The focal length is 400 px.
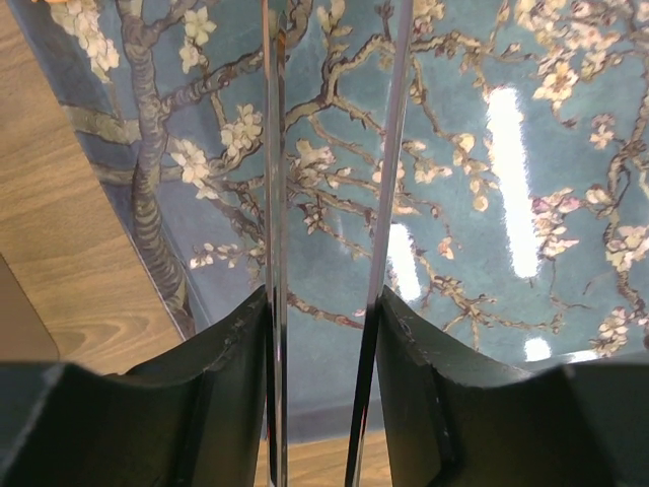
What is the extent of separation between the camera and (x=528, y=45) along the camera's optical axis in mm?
173

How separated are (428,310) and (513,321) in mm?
48

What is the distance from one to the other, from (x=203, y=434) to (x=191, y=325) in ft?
0.610

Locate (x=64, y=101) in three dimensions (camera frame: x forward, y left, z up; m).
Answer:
(0.192, 0.129, 0.070)

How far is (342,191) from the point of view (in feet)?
0.673

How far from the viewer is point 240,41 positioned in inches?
7.24

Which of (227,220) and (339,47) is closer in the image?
(339,47)

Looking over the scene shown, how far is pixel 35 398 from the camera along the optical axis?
0.034m

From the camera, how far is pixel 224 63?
18.8 centimetres

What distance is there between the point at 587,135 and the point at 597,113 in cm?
1.0

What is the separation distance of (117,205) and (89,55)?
0.246 feet

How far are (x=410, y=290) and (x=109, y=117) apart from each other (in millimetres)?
186

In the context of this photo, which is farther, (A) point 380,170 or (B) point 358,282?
(B) point 358,282

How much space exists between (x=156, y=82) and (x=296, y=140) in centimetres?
7.5

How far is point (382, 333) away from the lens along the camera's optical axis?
0.120 meters

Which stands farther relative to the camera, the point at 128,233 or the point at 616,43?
the point at 128,233

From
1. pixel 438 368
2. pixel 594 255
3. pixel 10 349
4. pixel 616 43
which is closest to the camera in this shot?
pixel 438 368

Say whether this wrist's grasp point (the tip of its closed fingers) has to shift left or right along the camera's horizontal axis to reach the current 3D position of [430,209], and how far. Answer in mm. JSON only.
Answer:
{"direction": "right", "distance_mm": 55}

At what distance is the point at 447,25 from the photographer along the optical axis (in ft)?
0.566

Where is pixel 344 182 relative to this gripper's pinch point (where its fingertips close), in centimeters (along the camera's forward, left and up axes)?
(5.4, -1.0, 5.1)

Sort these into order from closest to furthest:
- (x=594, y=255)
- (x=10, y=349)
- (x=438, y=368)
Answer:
(x=438, y=368)
(x=594, y=255)
(x=10, y=349)

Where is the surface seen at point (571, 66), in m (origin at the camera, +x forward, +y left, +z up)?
(0.174, -0.108, 0.080)

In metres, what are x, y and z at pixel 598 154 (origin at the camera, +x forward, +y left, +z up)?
(0.187, -0.129, 0.044)

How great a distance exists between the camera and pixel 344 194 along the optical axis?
20.6cm

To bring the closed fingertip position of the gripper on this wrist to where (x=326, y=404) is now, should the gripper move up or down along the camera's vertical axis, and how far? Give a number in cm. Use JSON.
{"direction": "down", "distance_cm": 8.7}

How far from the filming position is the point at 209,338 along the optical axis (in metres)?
0.094

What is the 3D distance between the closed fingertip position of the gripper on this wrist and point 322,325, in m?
0.093
